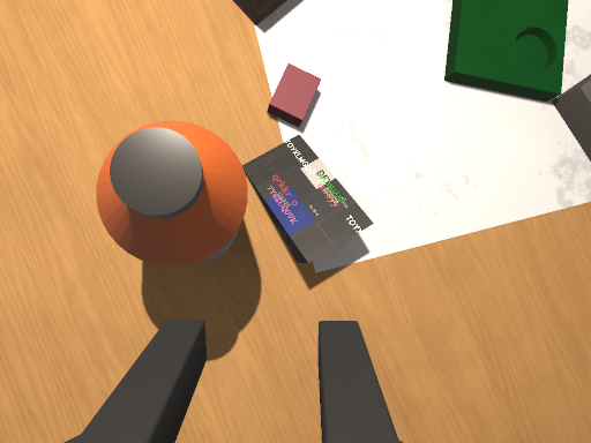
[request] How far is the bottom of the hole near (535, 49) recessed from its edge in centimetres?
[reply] 1 centimeter
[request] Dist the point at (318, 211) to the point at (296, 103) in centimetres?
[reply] 8 centimeters
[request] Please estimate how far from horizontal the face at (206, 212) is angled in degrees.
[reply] 58 degrees
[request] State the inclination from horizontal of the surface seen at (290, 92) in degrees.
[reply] 0 degrees
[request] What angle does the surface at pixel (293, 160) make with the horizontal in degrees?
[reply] 29 degrees
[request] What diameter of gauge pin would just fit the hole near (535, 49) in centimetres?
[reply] 4 centimeters
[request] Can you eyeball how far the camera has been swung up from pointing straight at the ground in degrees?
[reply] 10 degrees
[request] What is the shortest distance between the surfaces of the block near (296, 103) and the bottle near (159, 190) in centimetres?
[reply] 6 centimeters
